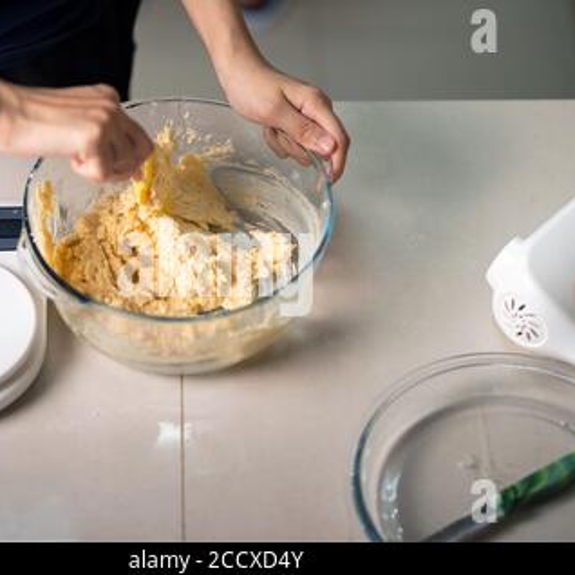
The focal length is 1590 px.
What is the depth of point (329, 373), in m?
1.277
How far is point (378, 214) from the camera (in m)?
1.375
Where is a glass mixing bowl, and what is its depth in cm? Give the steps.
Location: (243, 190)
Endpoints: (58, 310), (326, 176)
Apparent size = √((326 − 58)² + (310 − 176)²) = 300 px
Physical size ≈ 24.4 cm
Depth = focal length × physical size / apparent size = 1590 × 24.4 / 300 = 129.3 cm
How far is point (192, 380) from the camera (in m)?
1.271
